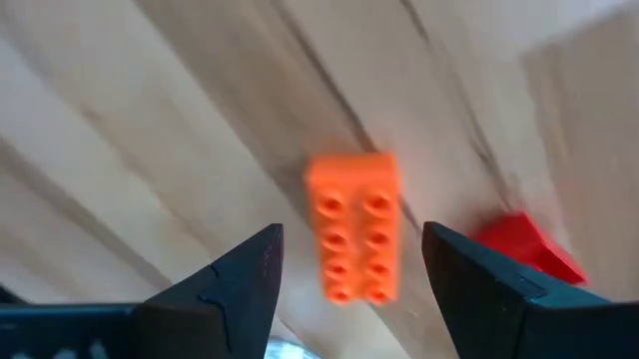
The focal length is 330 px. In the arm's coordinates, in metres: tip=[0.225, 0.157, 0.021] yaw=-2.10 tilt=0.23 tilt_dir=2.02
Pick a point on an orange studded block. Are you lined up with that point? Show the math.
Orange studded block: pixel (351, 180)
Where the gripper would land: (357, 225)
Error right in the image ≈ -0.003 m
Error up in the image ≈ 0.017 m
Image right, in the arm's axes = (cos(yaw), sin(yaw)) = (cos(-2.10), sin(-2.10)) = (-0.505, -0.863)
Image up, in the arm's axes = (-sin(yaw), cos(yaw)) = (0.863, -0.505)
Move = error right * image right + error up * image up = -0.003 * (-0.505, -0.863) + 0.017 * (0.863, -0.505) = (0.016, -0.006) m
Goal = tip + move = (0.225, 0.157) + (0.016, -0.006) = (0.241, 0.151) m
Length of the move = sqrt(0.016^2 + (-0.006)^2) = 0.017 m
Lined up (within 0.02 m)? 0.017 < 0.02, so yes
